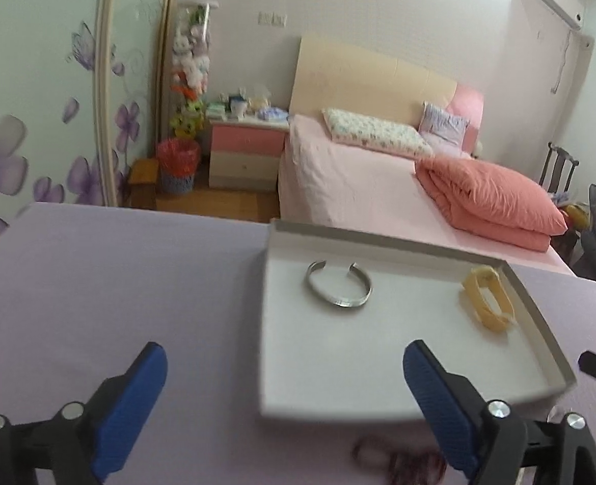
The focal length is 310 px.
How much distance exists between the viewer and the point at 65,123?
838 mm

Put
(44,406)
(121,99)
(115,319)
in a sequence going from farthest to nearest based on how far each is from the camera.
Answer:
(121,99) → (115,319) → (44,406)

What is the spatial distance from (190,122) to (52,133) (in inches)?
43.08

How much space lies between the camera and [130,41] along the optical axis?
1.150 metres

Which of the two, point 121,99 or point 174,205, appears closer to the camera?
point 121,99

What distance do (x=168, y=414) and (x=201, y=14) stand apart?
2.000 metres

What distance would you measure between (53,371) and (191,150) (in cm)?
180.5

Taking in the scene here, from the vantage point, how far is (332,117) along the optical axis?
5.918 feet

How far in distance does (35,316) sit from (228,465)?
0.685ft

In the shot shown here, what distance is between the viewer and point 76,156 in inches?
38.15

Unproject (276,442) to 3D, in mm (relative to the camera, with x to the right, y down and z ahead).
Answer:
(-13, 130, 174)

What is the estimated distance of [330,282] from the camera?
0.309 m

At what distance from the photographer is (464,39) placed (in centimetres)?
174.7

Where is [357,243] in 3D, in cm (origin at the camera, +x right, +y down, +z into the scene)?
(6.6, 0.1, 34.4)

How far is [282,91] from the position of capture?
1.945 metres

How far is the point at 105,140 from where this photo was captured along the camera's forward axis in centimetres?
115.2

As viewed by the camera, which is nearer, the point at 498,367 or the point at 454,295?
the point at 498,367

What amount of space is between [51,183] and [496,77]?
2.947 meters

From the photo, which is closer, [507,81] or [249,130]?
[249,130]

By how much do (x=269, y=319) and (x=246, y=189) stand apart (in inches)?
70.08

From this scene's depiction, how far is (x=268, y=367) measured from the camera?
21.9 cm

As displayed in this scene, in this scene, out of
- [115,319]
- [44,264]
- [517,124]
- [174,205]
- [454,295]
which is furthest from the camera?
[517,124]

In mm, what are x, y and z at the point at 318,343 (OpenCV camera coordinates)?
(17, 83, 248)
